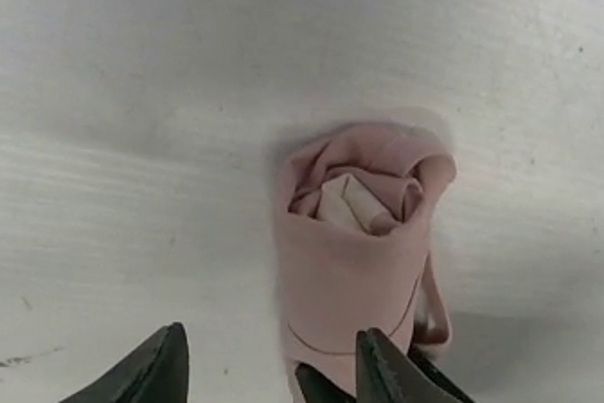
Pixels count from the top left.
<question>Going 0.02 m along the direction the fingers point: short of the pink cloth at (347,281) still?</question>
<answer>Yes.</answer>
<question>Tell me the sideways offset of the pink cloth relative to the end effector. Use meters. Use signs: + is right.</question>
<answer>0.018</answer>
